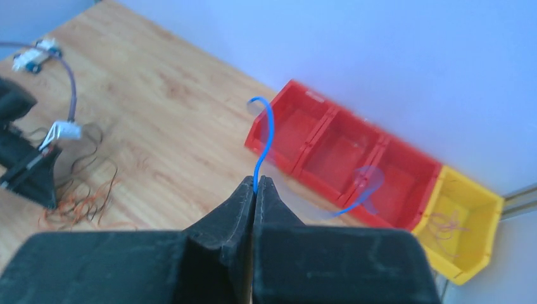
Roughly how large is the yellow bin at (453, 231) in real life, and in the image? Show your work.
True size ≈ 18.6 cm
Edges: (438, 271), (479, 185)
Size in pixels = √((479 − 438)² + (271 − 185)²) = 95 px
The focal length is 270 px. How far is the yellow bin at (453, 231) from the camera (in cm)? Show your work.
Distance from the camera = focal length × true size ÷ size in pixels = 270 × 18.6 ÷ 95 = 52.9 cm
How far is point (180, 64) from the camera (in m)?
0.731
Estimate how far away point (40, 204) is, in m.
0.508
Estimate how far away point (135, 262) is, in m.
0.031
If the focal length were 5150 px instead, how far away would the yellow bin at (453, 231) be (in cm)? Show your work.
Distance from the camera = focal length × true size ÷ size in pixels = 5150 × 18.6 ÷ 95 = 1008.3 cm
